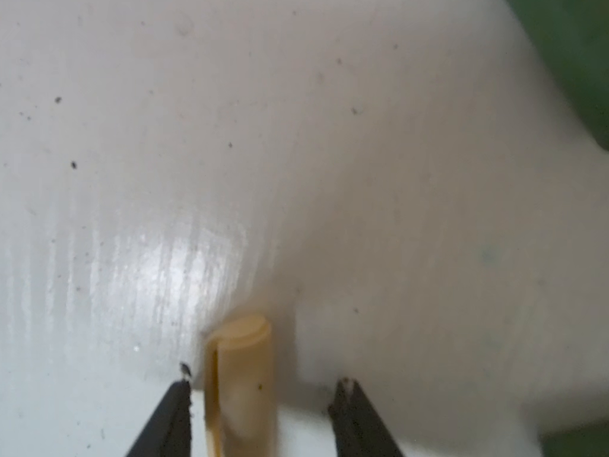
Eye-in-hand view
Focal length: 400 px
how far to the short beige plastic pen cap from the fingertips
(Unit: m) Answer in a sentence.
From the end effector fingertips to the short beige plastic pen cap it is 0.006 meters.
